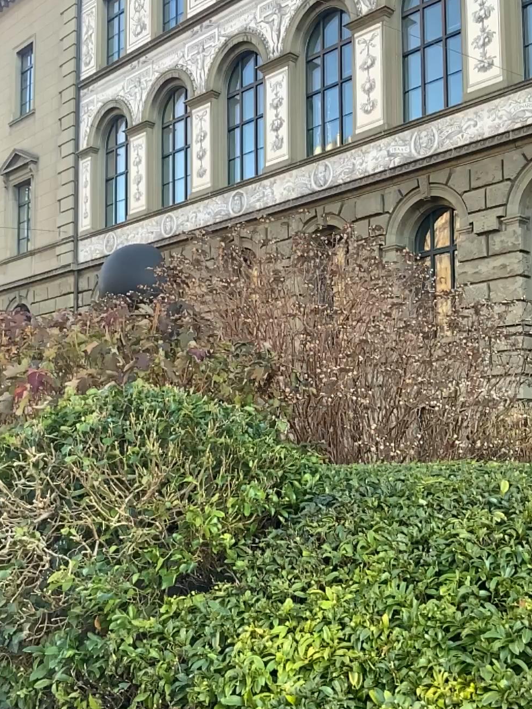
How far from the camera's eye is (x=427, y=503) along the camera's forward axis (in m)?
3.89

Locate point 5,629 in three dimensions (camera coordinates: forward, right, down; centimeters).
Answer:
(422, -126, 133)

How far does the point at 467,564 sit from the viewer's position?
3.23 m

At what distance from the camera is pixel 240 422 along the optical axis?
4.66 meters

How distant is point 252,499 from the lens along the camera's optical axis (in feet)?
14.0

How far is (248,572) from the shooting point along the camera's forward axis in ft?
12.4

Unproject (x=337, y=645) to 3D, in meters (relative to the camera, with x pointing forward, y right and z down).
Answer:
(3.05, 0.26, 1.04)

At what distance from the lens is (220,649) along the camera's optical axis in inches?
131

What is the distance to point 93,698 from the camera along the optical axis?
11.9ft

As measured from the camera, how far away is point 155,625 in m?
3.62

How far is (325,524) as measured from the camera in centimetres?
398

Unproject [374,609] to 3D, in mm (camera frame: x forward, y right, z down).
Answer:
(3172, 402, 945)
